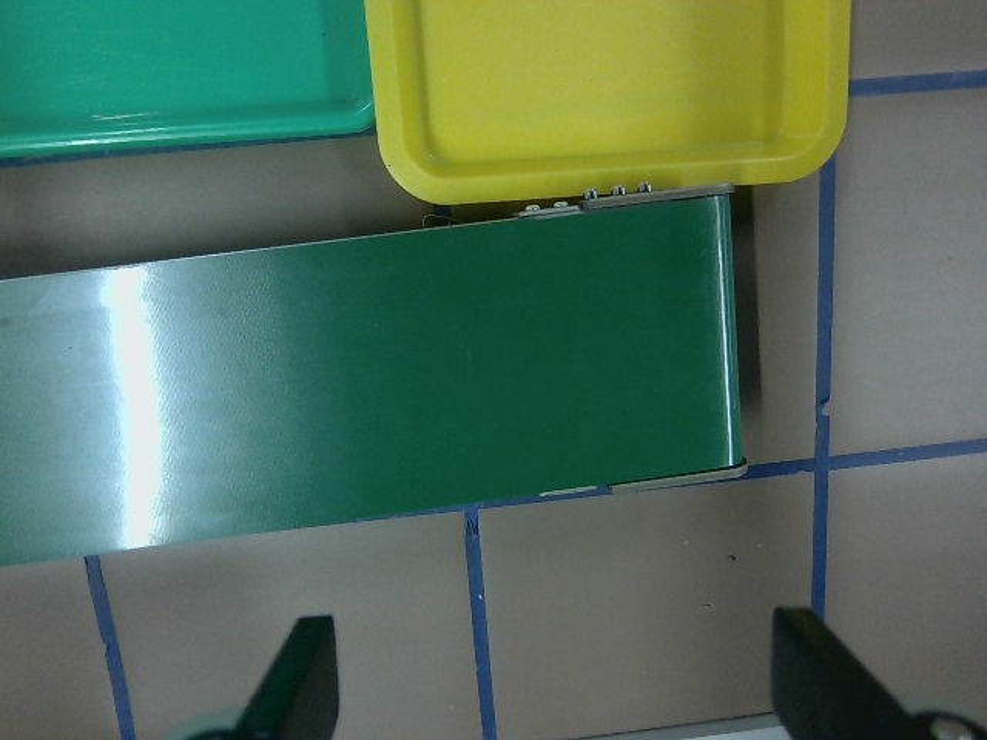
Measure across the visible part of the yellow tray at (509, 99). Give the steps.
Actual size ≈ 26.5 cm
Edges: (375, 101), (845, 101)
Apparent size = 845 - 375 = 470 px
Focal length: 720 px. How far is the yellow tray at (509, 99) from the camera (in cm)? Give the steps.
Depth = focal length * actual size / apparent size = 720 * 26.5 / 470 = 40.6 cm
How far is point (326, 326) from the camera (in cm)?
37.3
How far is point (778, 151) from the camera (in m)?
0.415
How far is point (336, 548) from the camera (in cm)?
47.5
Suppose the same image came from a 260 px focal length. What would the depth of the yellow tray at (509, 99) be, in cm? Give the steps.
Depth = focal length * actual size / apparent size = 260 * 26.5 / 470 = 14.7 cm
